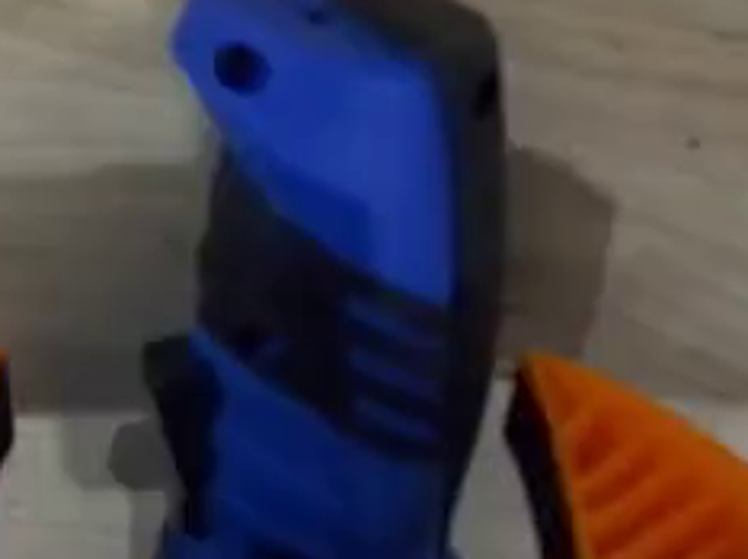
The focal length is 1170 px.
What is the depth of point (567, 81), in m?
0.173
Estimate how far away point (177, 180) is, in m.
0.177
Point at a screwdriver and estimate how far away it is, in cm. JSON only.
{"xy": [311, 413], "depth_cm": 18.8}
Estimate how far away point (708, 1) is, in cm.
16.7
